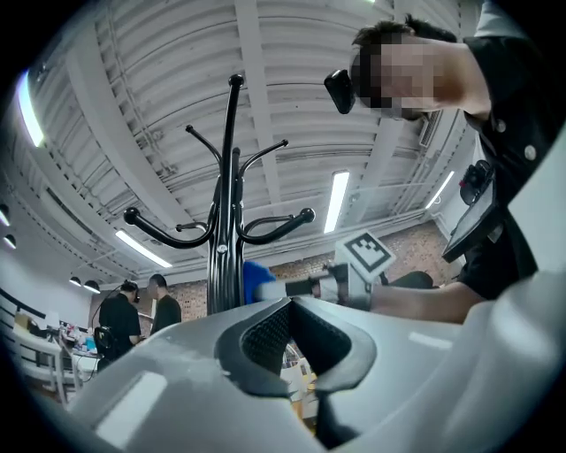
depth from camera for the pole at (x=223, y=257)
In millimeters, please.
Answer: 151 mm.
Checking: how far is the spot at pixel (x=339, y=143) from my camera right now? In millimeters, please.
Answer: 1624 mm.
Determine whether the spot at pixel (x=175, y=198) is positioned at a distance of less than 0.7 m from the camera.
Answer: Nope.
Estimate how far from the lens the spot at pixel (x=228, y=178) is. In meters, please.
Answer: 0.176 m.
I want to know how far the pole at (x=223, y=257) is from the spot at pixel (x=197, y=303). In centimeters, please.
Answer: 337.0 cm.
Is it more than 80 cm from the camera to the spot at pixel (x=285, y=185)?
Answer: Yep.
